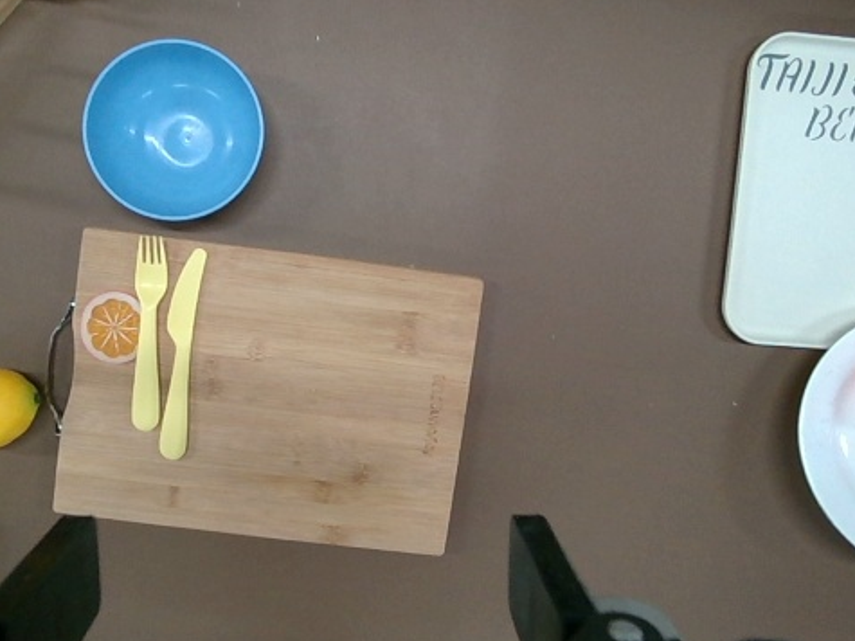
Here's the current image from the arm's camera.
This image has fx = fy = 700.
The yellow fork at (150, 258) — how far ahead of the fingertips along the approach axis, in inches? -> About 15.8 in, forward only.
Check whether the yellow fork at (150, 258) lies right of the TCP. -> nope
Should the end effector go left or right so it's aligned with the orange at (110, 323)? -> Left!
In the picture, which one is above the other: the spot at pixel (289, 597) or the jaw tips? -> The jaw tips appear above the spot at pixel (289, 597) in the picture.
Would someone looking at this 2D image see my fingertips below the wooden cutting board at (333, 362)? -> Yep.
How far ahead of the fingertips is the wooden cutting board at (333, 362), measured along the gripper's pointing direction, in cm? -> 40.9 cm or so.
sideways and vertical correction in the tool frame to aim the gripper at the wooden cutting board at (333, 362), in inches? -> Move 0.1 in left and 2.1 in down.
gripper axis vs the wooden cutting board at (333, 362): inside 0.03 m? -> nope
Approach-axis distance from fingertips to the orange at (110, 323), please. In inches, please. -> 15.7 in along the approach axis.
